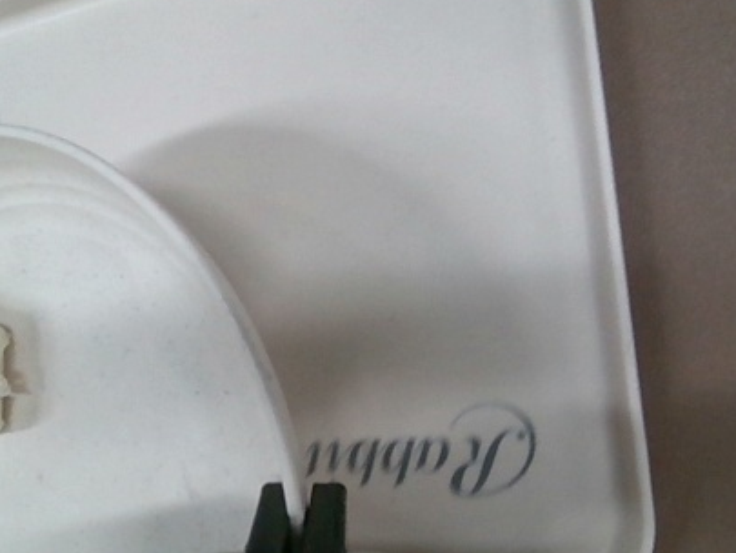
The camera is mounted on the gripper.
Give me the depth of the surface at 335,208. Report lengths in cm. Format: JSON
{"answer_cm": 21.7}

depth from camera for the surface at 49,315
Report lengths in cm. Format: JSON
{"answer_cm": 18.9}

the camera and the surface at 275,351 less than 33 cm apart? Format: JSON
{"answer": true}

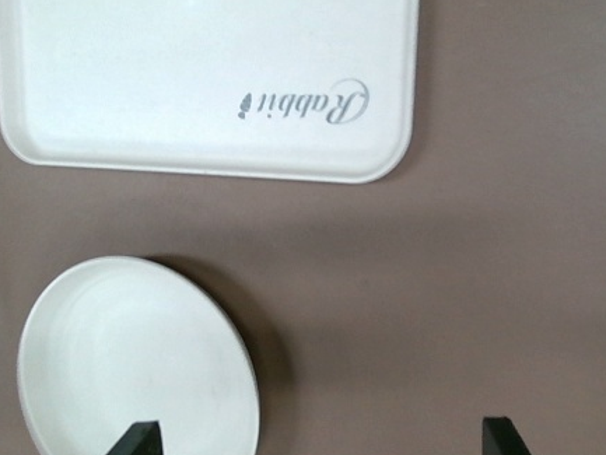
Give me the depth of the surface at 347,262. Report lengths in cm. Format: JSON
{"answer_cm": 33.6}

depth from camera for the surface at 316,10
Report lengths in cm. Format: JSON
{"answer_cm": 32.3}

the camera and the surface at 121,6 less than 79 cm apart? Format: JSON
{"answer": true}

